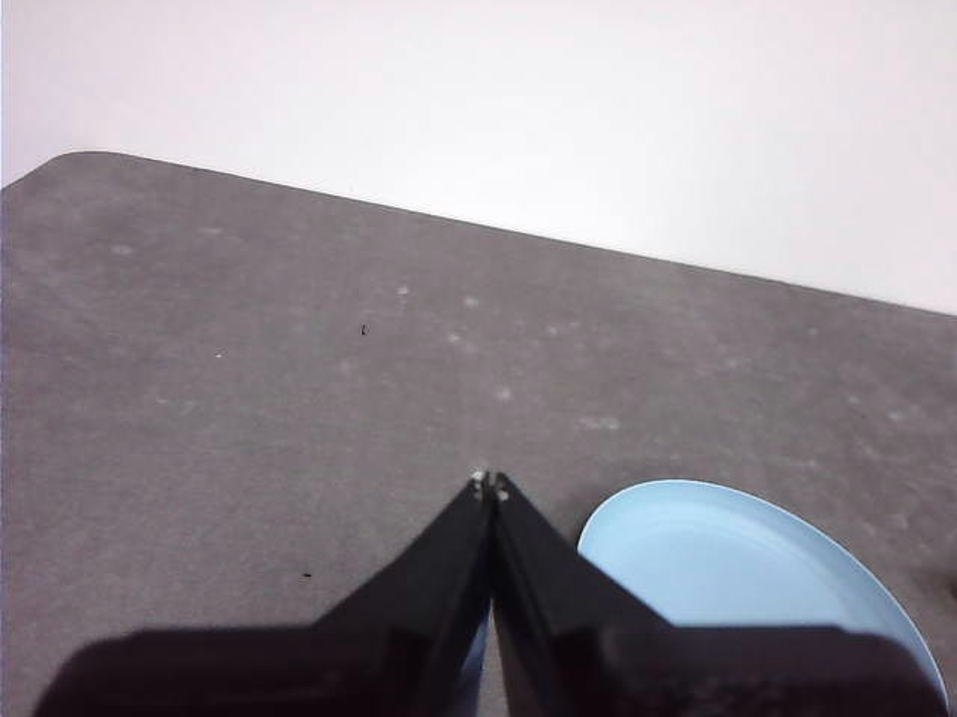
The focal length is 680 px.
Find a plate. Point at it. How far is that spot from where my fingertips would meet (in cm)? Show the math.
Where the fingertips would meet: at (489, 496), depth ~ 13.3 cm
Plate: at (709, 553), depth ~ 42.7 cm
Forward = object depth - fingertip depth = 42.7 - 13.3 = 29.4 cm
Right of the fingertips ~ 13.8 cm
Down from the fingertips ~ 9.5 cm
Straight-line distance = sqrt(forward**2 + right**2 + down**2) = sqrt(29.4**2 + 13.8**2 + 9.5**2) = 33.8 cm
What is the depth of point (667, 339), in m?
0.670
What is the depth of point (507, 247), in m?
0.767
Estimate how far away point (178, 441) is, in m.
0.409
